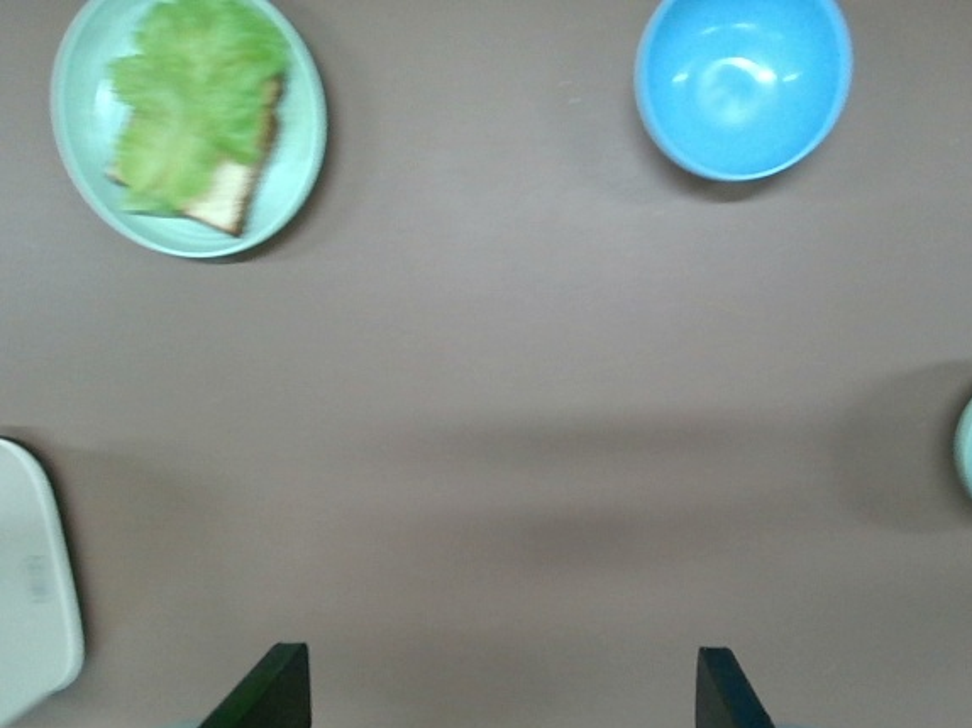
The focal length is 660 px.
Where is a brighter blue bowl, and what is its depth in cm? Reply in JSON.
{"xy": [742, 83], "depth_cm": 46.1}
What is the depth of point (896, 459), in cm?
50.8
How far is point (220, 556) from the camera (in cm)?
55.9
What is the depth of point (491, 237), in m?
0.494
